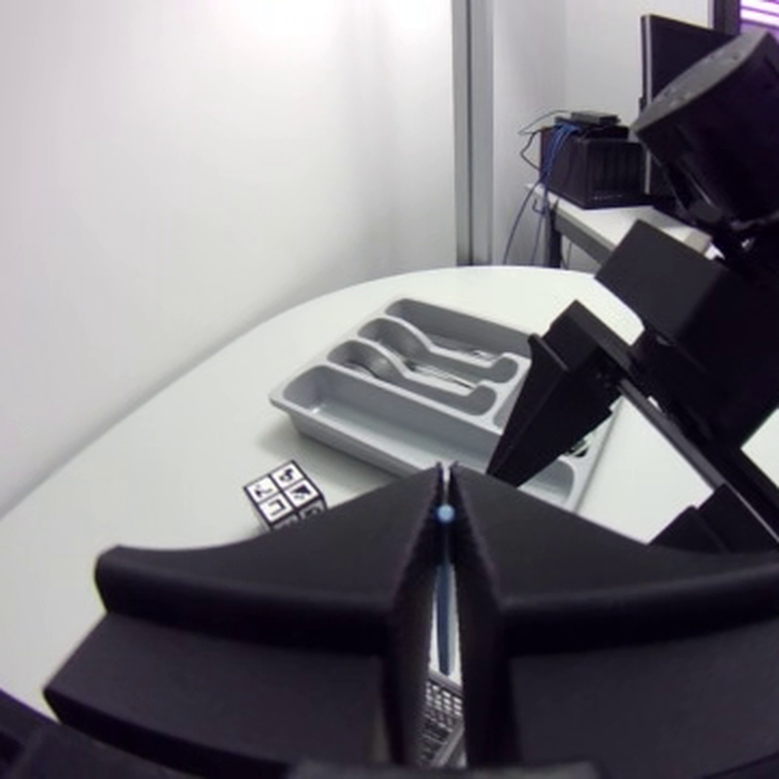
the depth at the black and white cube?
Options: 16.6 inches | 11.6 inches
16.6 inches
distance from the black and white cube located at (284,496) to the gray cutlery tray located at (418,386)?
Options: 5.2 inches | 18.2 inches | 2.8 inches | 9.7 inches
9.7 inches
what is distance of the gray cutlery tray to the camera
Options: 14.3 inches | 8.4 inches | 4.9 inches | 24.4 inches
24.4 inches
